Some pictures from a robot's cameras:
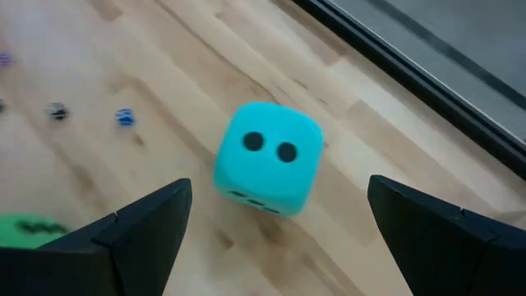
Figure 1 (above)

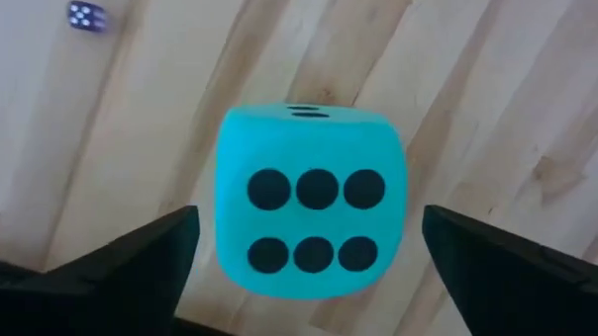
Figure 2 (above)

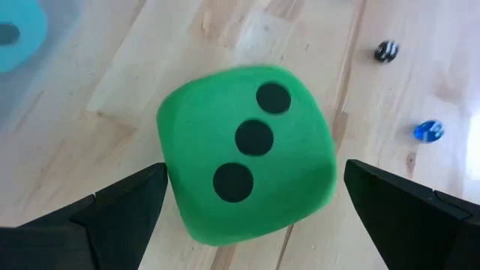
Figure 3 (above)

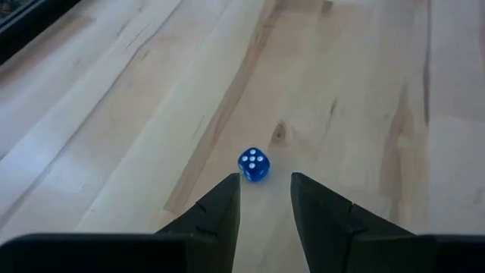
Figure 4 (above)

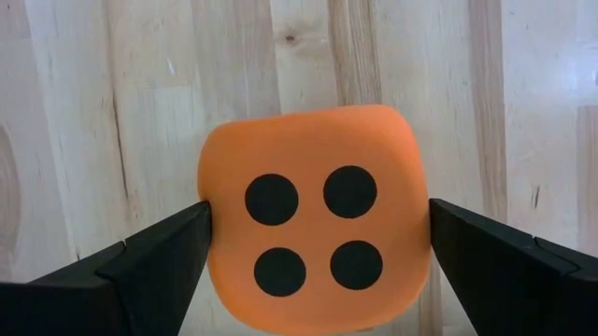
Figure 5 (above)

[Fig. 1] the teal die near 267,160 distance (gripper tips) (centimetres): 10.2
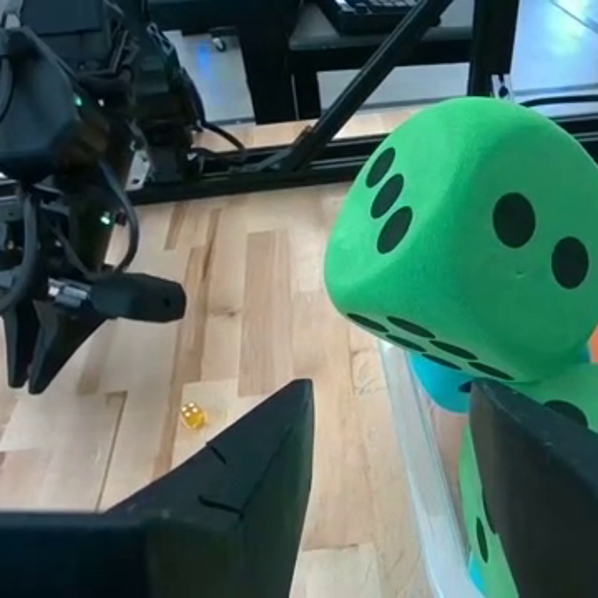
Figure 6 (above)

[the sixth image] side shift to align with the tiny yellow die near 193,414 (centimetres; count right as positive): -12.4
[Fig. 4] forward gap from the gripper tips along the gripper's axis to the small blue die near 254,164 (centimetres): 2.5
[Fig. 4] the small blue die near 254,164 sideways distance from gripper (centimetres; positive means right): -0.5
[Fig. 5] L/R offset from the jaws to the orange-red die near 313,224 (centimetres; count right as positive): -0.6
